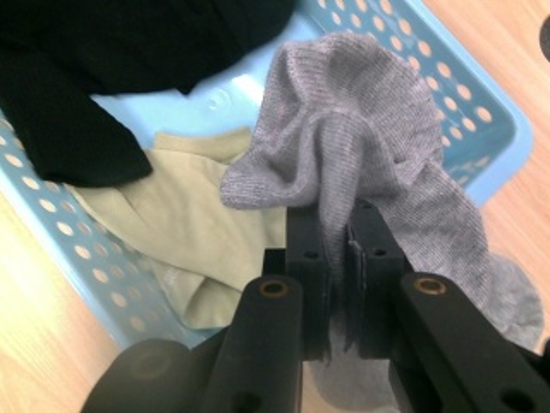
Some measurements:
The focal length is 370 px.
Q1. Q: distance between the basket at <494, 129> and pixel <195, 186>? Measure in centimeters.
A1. 17.7 cm

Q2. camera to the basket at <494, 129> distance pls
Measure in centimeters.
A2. 18.1 cm

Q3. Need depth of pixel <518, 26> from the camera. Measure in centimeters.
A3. 25.1 cm

